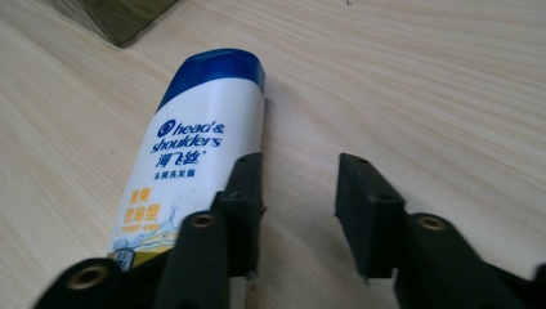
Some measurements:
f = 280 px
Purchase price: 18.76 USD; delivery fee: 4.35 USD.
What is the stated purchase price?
18.76 USD
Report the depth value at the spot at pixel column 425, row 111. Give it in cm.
About 14.4 centimeters
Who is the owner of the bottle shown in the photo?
The owner of the bottle cannot be determined from the photo.
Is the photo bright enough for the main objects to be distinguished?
Yes, the lighting is sufficient to distinguish the main objects clearly.
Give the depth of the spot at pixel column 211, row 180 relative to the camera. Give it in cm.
About 10.1 centimeters
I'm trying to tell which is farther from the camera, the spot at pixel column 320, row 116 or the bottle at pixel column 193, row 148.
The spot at pixel column 320, row 116
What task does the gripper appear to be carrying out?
The gripper appears to be approaching the shampoo bottle, possibly in order to grasp it.
